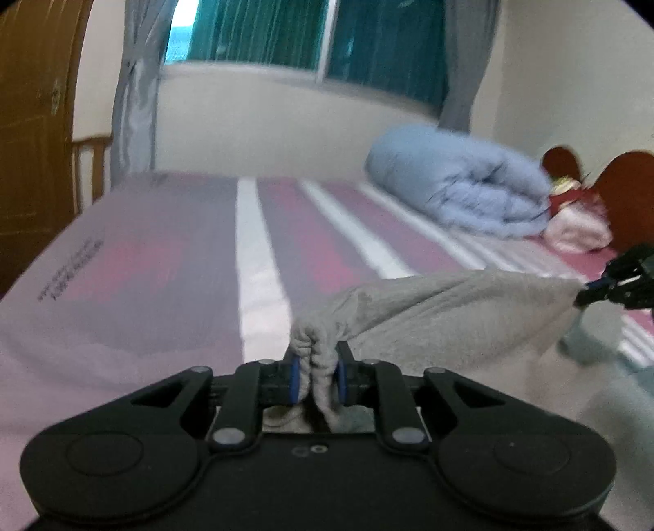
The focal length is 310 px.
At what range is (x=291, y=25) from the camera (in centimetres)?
108.0

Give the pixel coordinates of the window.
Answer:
(319, 41)

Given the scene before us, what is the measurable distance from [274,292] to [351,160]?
1.265 m

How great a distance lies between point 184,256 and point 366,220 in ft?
1.324

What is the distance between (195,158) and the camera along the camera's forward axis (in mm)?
1183

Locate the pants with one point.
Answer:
(429, 323)

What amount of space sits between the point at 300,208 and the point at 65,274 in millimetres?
490

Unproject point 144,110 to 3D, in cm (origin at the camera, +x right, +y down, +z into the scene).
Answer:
(-68.5, -65.1, 90.0)

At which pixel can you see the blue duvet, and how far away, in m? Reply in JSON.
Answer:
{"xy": [458, 188], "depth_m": 0.705}

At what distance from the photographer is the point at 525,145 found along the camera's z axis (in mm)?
1402

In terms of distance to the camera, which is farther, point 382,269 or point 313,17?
point 313,17

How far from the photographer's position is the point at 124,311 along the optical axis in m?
0.267

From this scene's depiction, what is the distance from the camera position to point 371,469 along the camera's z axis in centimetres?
5.1

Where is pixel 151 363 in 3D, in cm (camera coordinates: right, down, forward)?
(-14.3, 7.1, 22.0)

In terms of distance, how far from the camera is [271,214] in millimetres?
599

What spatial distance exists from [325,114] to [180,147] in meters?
0.684

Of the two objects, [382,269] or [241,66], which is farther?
[241,66]

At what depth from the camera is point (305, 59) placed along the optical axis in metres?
1.188

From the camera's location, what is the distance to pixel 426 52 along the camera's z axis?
1333mm

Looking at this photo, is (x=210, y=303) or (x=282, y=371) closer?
(x=282, y=371)
